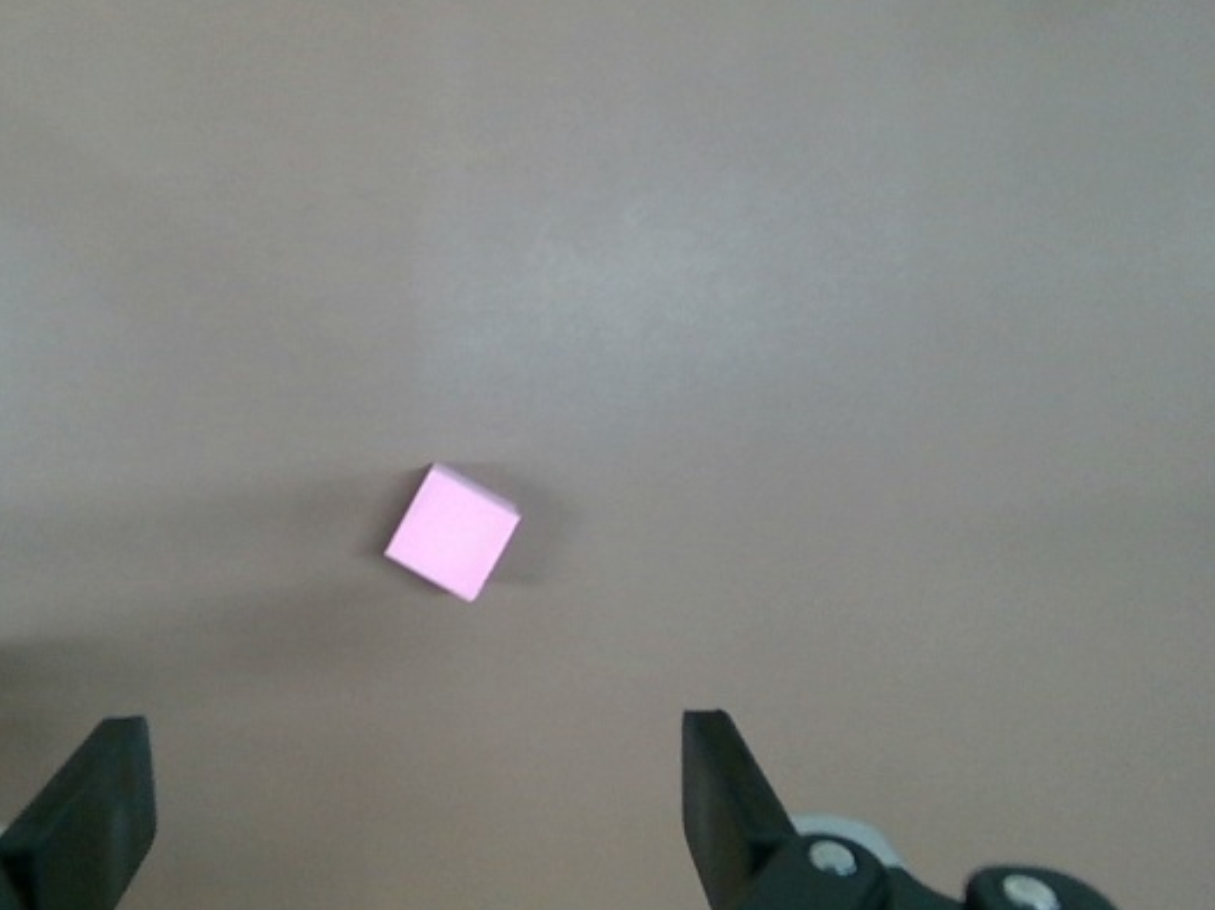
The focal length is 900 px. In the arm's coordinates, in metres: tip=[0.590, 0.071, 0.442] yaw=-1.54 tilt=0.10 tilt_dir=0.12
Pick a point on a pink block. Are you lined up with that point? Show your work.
Pink block: pixel (452, 529)
Going straight down, the gripper lands at: (463, 486)
Gap right in the image ≈ -0.008 m
Gap up in the image ≈ -0.027 m
Image right, in the arm's axes = (cos(yaw), sin(yaw)) = (cos(-1.54), sin(-1.54)) = (0.031, -1.000)
Image up, in the arm's axes = (-sin(yaw), cos(yaw)) = (1.000, 0.031)
Move = gap right × image right + gap up × image up = -0.008 × (0.031, -1.000) + (-0.027) × (1.000, 0.031) = (-0.027, 0.007) m
New position = tip + move = (0.590, 0.071) + (-0.027, 0.007) = (0.563, 0.078) m
Length of the move = √((-0.027)² + 0.007²) = 0.028 m
Lined up (within 0.02 m)? 0.028 ≥ 0.02, so no
